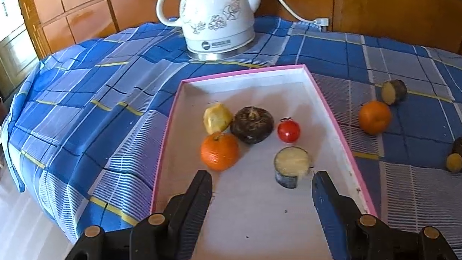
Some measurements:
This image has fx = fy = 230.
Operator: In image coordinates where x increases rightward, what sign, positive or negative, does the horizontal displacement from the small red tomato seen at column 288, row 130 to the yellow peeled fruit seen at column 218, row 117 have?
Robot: negative
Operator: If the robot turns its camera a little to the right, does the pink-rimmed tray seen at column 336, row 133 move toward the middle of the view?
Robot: yes
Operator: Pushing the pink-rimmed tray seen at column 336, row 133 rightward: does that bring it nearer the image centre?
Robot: no
